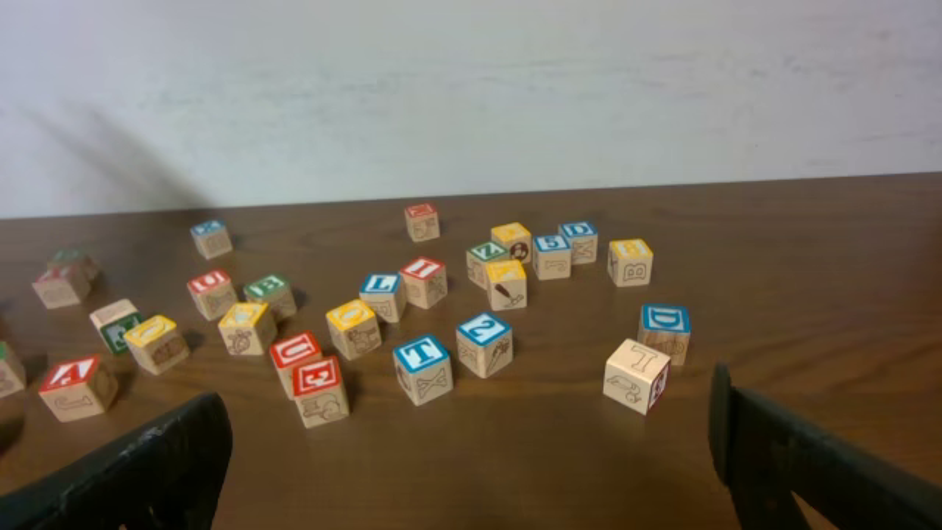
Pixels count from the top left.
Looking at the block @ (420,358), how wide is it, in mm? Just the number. 36
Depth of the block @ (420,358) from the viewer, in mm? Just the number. 318
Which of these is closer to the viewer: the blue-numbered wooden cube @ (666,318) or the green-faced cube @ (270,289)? blue-numbered wooden cube
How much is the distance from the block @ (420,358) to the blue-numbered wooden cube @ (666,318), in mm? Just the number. 173
